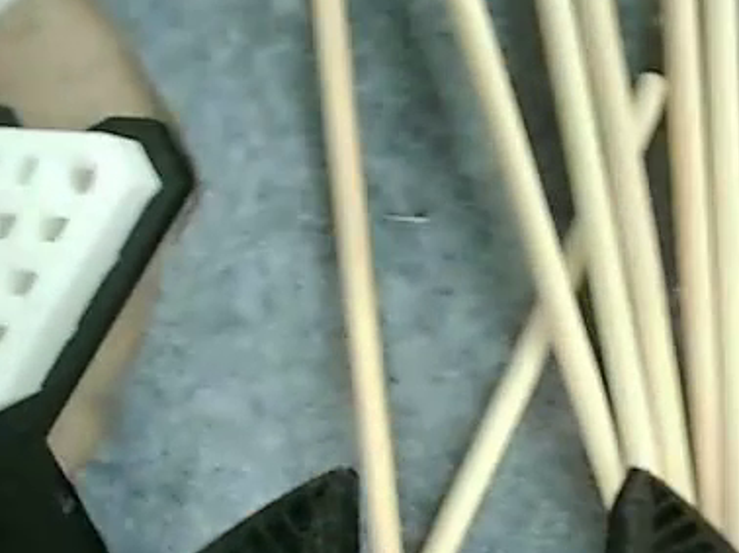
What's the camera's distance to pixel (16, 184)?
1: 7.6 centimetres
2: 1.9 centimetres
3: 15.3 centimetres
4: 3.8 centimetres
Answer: 3: 15.3 centimetres
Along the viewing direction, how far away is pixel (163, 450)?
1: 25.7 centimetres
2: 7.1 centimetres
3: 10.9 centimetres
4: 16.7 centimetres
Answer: 4: 16.7 centimetres
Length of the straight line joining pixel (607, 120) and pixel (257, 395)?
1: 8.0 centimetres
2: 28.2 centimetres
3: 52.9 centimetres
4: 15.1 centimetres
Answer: 1: 8.0 centimetres
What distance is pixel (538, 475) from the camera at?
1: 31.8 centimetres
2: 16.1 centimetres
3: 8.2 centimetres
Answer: 2: 16.1 centimetres
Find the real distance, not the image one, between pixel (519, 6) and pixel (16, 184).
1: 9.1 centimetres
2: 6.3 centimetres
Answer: 1: 9.1 centimetres
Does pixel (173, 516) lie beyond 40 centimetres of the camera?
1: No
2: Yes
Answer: 1: No
